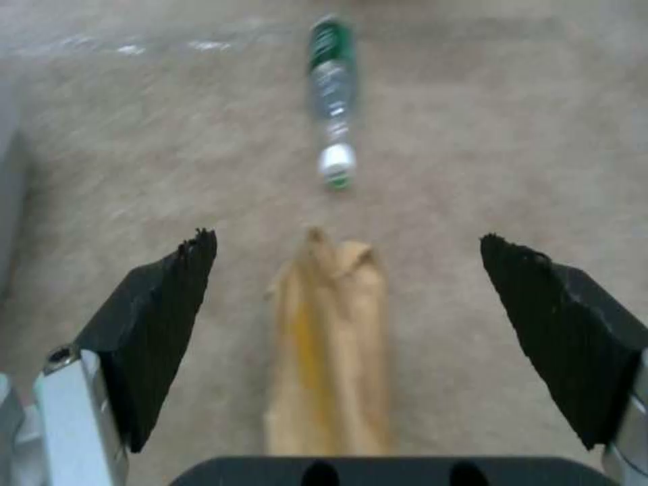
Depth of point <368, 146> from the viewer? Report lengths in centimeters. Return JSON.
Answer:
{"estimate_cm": 38.7}
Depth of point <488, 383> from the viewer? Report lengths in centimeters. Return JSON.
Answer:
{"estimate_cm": 28.2}
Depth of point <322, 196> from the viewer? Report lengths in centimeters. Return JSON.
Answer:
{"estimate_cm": 35.0}
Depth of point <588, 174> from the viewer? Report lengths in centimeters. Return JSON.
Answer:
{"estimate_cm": 40.2}
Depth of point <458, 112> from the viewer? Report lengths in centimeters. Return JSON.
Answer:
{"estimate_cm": 42.9}
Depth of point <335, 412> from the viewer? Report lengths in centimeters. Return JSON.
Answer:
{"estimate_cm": 22.2}
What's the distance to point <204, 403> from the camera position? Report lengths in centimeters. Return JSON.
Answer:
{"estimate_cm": 25.7}
